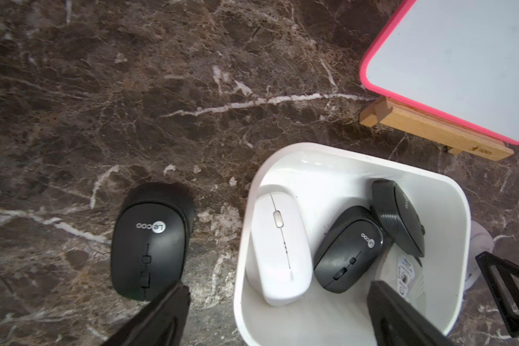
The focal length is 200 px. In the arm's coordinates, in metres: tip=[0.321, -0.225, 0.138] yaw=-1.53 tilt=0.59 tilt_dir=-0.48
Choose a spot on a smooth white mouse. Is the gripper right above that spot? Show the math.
Smooth white mouse: at (280, 275)
Where the gripper would land: (242, 232)
Gap right in the picture ≈ 0.031 m
Gap up in the picture ≈ -0.033 m
Picture right, in the arm's axes = (cos(yaw), sin(yaw)) = (cos(-1.53), sin(-1.53)) = (0.041, -0.999)
Picture up, in the arm's axes = (-sin(yaw), cos(yaw)) = (0.999, 0.041)
Move = gap right × picture right + gap up × picture up = 0.031 × (0.041, -0.999) + (-0.033) × (0.999, 0.041) = (-0.032, -0.032) m
Target = tip + move = (0.321, -0.225) + (-0.032, -0.032) = (0.289, -0.257) m
Length of the move = √((-0.032)² + (-0.032)²) = 0.045 m
Lined up (within 0.02 m)? 0.045 ≥ 0.02, so no
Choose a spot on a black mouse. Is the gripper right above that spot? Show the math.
Black mouse: at (153, 225)
Where the gripper would land: (242, 232)
Gap right in the picture ≈ -0.075 m
Gap up in the picture ≈ 0.017 m
Picture right, in the arm's axes = (cos(yaw), sin(yaw)) = (cos(-1.53), sin(-1.53)) = (0.041, -0.999)
Picture up, in the arm's axes = (-sin(yaw), cos(yaw)) = (0.999, 0.041)
Move = gap right × picture right + gap up × picture up = -0.075 × (0.041, -0.999) + 0.017 × (0.999, 0.041) = (0.014, 0.076) m
Target = tip + move = (0.321, -0.225) + (0.014, 0.076) = (0.335, -0.149) m
Length of the move = √(0.014² + 0.076²) = 0.077 m
Lined up (within 0.02 m)? 0.077 ≥ 0.02, so no
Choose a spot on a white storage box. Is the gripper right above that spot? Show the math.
White storage box: at (323, 324)
Where the gripper would land: (242, 232)
Gap right in the picture ≈ 0.076 m
Gap up in the picture ≈ -0.083 m
Picture right, in the arm's axes = (cos(yaw), sin(yaw)) = (cos(-1.53), sin(-1.53)) = (0.041, -0.999)
Picture up, in the arm's axes = (-sin(yaw), cos(yaw)) = (0.999, 0.041)
Move = gap right × picture right + gap up × picture up = 0.076 × (0.041, -0.999) + (-0.083) × (0.999, 0.041) = (-0.080, -0.079) m
Target = tip + move = (0.321, -0.225) + (-0.080, -0.079) = (0.241, -0.304) m
Length of the move = √((-0.080)² + (-0.079)²) = 0.112 m
Lined up (within 0.02 m)? 0.112 ≥ 0.02, so no
